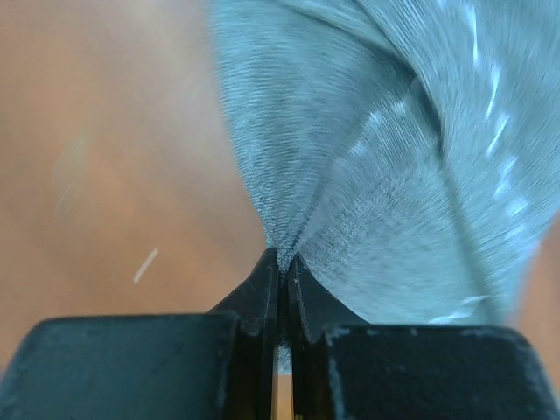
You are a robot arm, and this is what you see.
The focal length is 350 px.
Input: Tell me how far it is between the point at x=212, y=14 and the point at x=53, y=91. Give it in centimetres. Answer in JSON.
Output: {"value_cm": 7.5}
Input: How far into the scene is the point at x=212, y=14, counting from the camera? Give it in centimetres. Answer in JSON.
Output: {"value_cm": 12.4}
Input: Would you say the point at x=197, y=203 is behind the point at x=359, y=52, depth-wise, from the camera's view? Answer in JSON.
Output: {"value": true}
